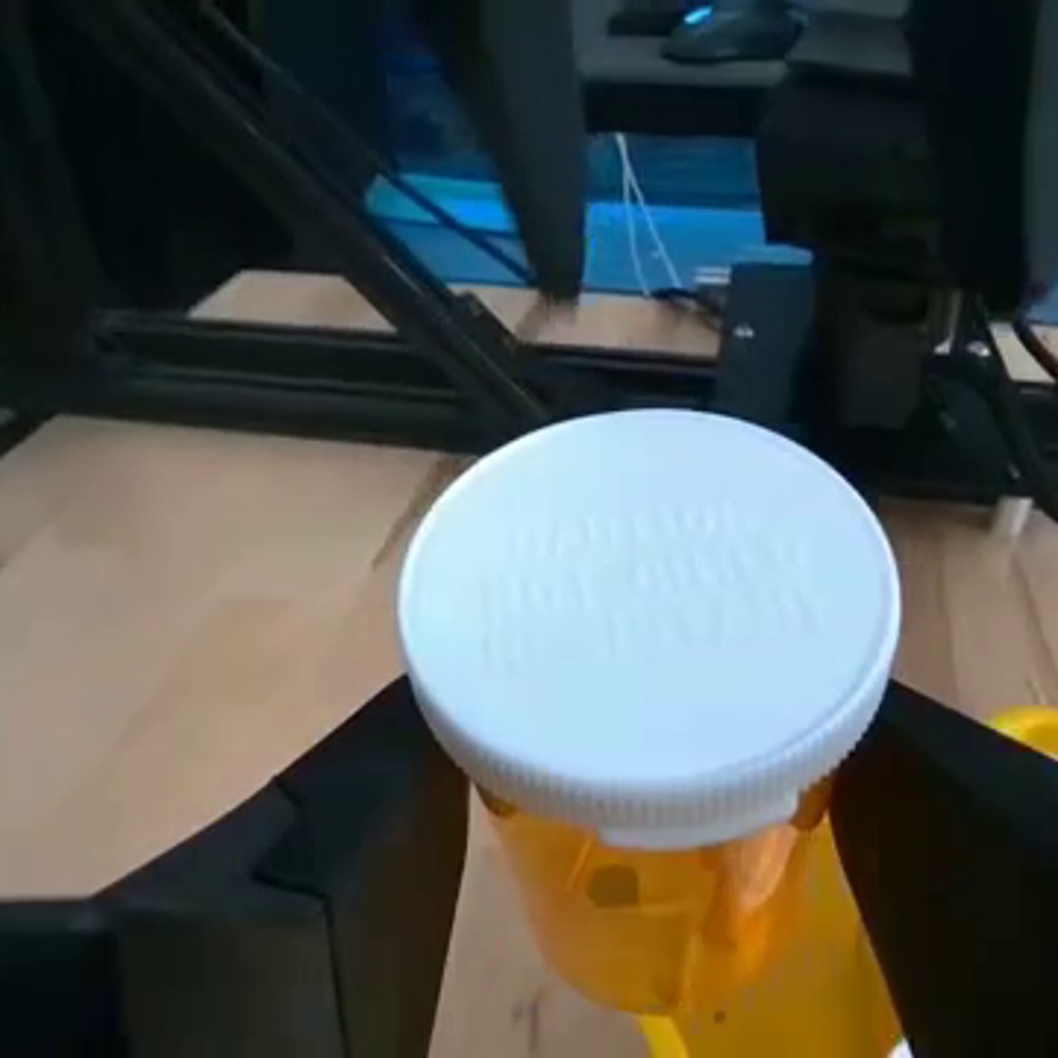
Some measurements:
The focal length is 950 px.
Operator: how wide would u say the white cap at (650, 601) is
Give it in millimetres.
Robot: Probably around 42 mm.
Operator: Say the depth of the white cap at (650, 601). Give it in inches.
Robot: Estimated at 3.2 in.
